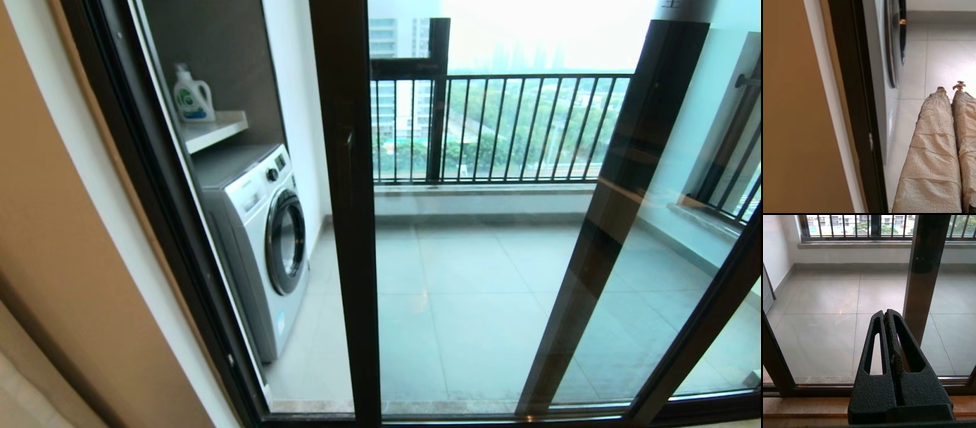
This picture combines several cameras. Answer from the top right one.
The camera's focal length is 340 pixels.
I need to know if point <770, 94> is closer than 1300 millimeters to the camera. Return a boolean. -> true
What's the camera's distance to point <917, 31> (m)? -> 1.844 meters
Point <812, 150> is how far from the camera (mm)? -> 567 millimeters
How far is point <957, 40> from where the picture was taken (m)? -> 1.737 meters
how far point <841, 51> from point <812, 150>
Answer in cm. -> 16.8 centimeters
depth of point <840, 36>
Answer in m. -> 0.523 meters
